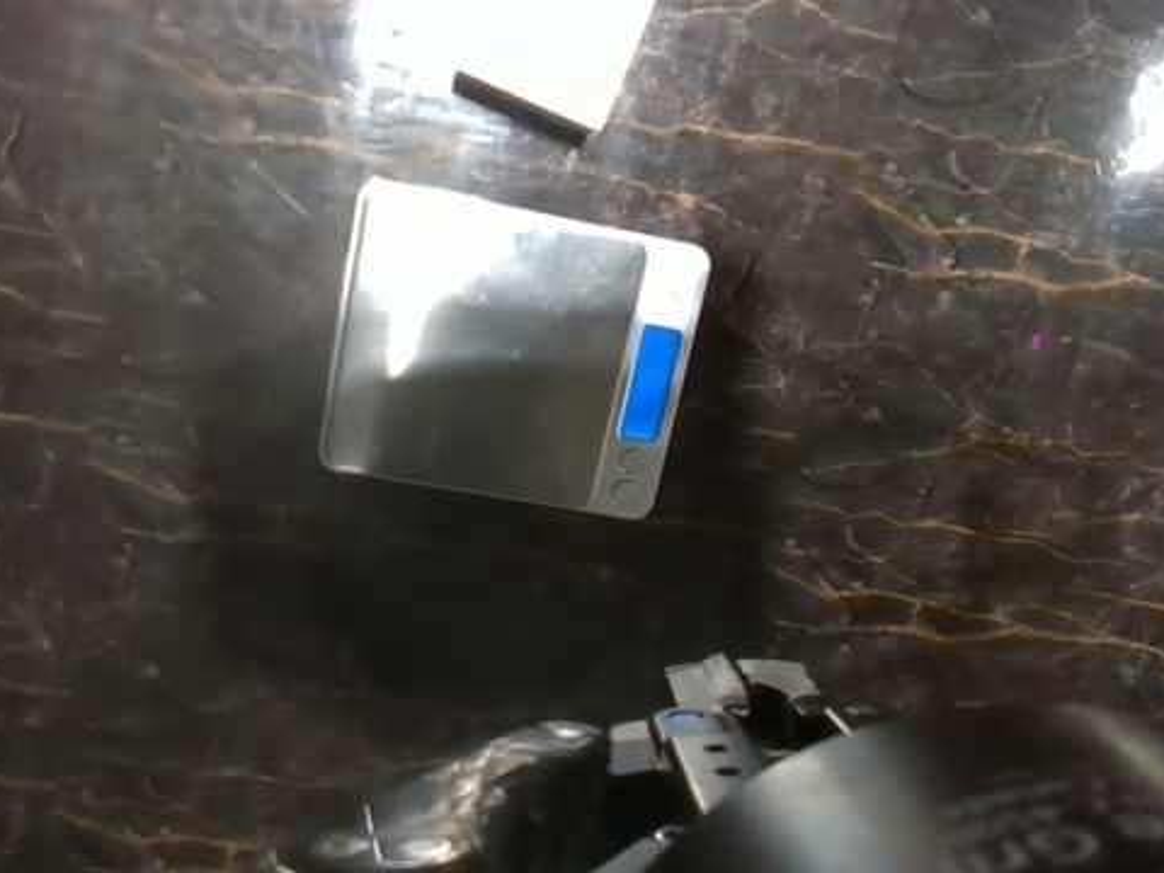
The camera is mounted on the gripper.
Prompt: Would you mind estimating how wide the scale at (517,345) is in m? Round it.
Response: The scale at (517,345) has a width of 0.13 metres.

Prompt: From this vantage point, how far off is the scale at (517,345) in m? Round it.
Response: Along the camera's viewing axis, the scale at (517,345) is 0.40 metres out.

